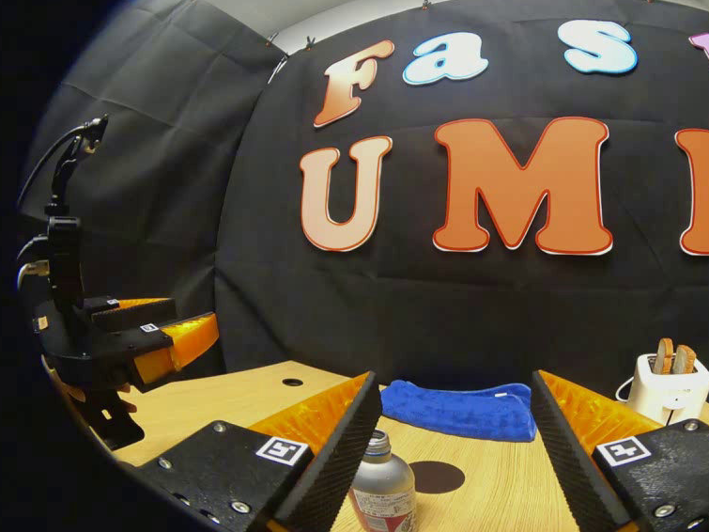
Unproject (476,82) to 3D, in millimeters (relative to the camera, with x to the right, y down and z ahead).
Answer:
(257, -507, 566)

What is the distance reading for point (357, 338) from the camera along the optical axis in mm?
735

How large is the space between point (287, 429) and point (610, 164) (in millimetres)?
635

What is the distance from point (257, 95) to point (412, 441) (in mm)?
1495

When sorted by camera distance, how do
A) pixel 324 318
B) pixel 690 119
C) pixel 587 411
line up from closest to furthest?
pixel 587 411 < pixel 690 119 < pixel 324 318

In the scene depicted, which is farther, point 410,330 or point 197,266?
point 197,266

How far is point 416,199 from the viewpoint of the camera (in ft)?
2.088

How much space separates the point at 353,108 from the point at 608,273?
2.667 feet

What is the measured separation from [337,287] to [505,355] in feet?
1.423

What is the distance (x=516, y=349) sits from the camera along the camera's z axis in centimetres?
52.4

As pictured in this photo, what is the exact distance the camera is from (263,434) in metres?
0.090

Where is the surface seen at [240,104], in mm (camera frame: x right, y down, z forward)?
(-557, -737, 1081)

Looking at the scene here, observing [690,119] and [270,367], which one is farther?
[270,367]

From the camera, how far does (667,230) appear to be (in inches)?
12.50

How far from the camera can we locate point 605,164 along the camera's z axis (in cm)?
39.0

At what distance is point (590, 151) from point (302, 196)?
73.0 centimetres

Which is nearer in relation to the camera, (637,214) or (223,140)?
(637,214)

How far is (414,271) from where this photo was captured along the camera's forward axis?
0.643 meters

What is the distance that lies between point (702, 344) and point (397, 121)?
2.987ft

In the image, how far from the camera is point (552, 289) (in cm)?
47.4

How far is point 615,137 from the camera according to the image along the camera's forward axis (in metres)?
0.371

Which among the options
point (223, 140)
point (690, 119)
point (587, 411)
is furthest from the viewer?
point (223, 140)

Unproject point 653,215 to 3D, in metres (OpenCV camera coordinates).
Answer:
(0.517, -0.097, 0.335)
